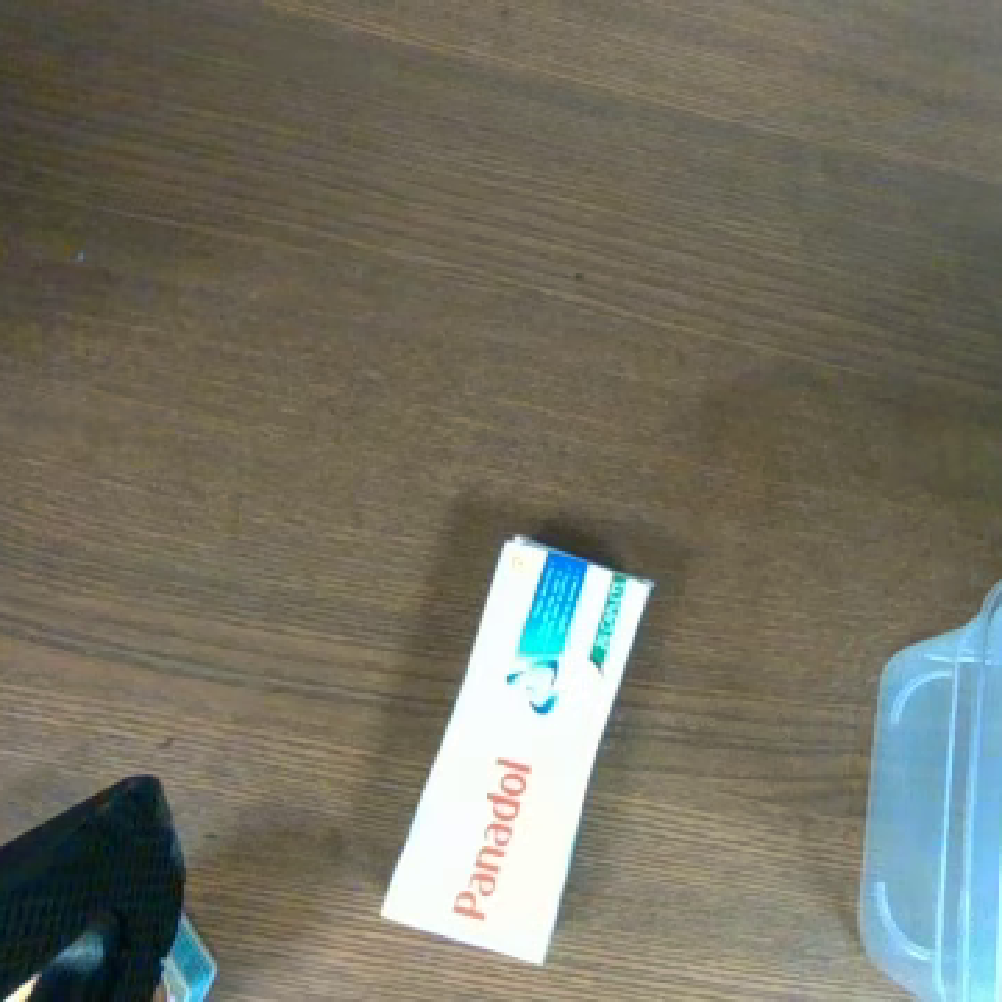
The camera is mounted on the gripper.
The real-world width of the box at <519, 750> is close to 1.8 in.
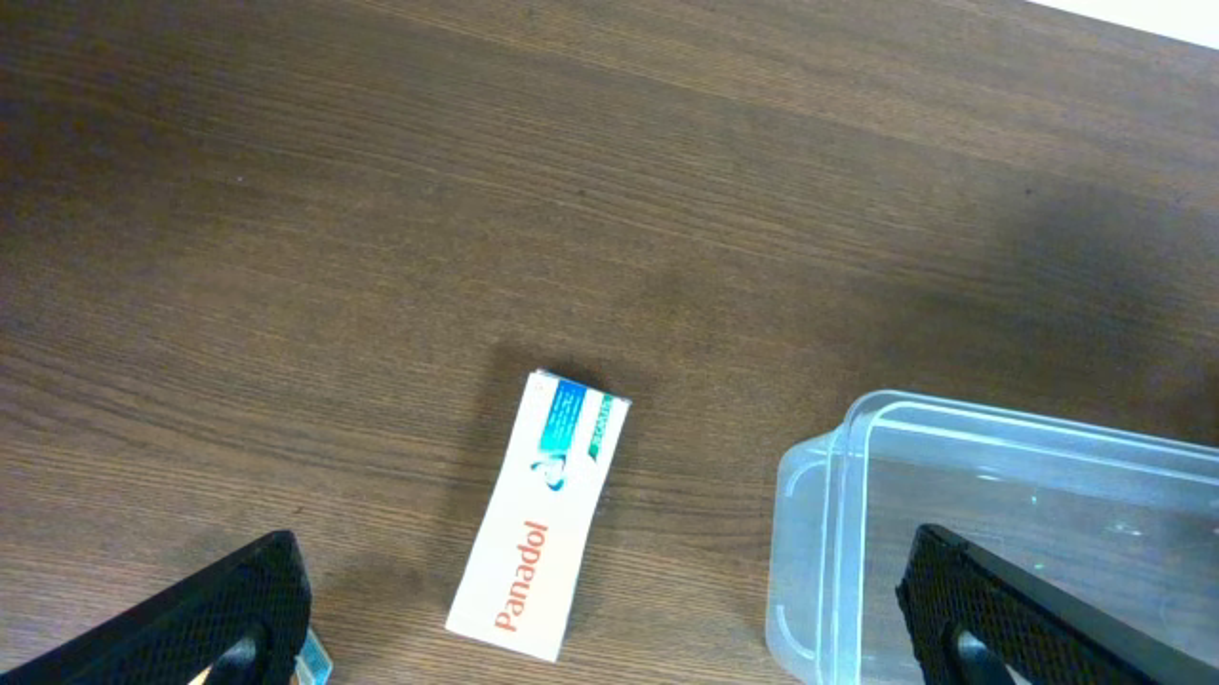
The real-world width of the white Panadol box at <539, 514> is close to 1.9 in.
